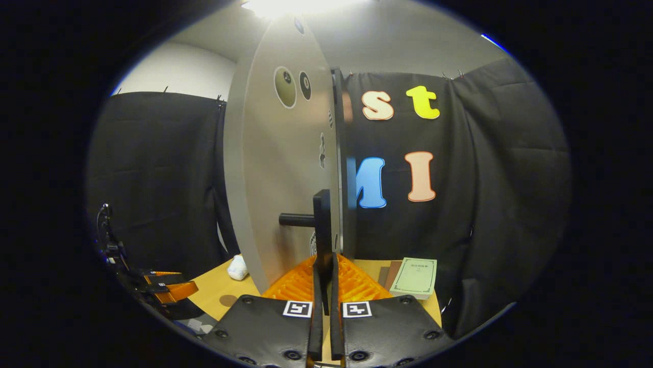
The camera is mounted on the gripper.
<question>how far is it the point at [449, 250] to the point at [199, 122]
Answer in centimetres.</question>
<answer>206.7 centimetres</answer>
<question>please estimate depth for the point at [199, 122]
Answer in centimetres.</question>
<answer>89.7 centimetres</answer>
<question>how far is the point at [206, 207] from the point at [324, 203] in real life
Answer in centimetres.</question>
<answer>131.4 centimetres</answer>
